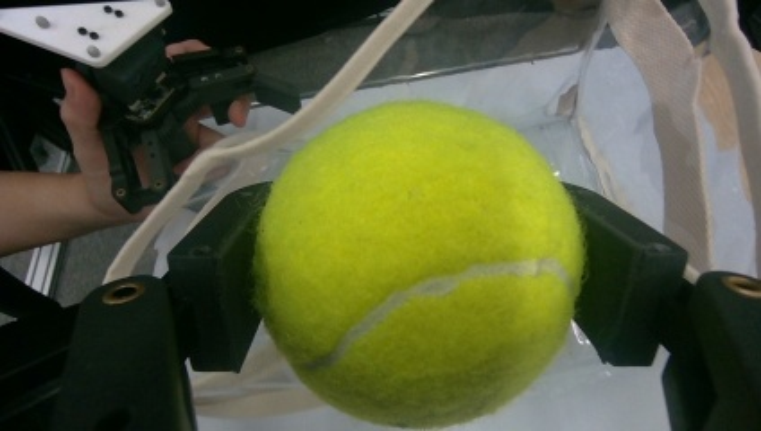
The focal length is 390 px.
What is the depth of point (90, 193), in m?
0.305
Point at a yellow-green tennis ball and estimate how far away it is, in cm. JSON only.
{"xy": [419, 261], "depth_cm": 6.6}
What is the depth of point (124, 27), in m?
0.237
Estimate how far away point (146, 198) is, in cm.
24.8
